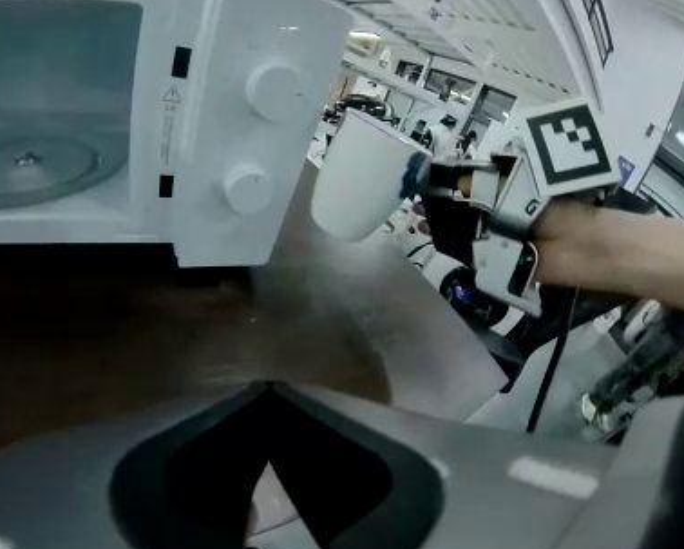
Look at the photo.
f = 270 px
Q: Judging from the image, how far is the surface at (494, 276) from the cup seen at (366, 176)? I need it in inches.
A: Roughly 5in.
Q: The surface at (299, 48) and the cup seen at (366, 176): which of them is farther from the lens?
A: The cup seen at (366, 176).
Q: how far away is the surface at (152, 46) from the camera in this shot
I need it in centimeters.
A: Roughly 11cm.
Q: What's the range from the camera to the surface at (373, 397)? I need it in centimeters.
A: Roughly 24cm.
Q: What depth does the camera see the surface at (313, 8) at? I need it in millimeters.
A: Roughly 129mm.
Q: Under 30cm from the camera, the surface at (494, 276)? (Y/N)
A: Y.
